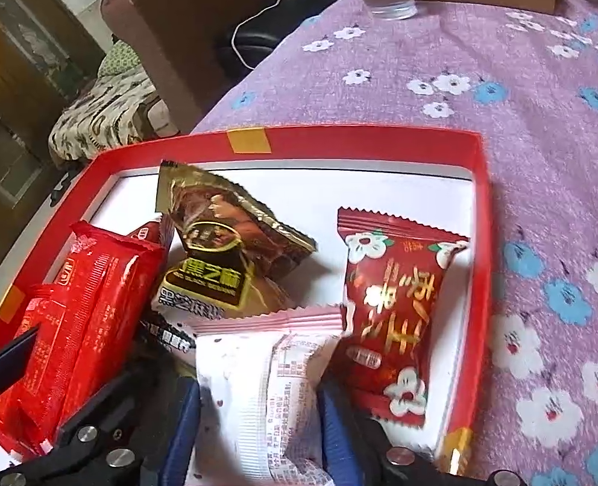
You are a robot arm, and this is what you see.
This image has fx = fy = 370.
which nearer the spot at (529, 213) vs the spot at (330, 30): The spot at (529, 213)
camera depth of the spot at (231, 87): 50.7in
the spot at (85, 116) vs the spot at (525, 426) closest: The spot at (525, 426)
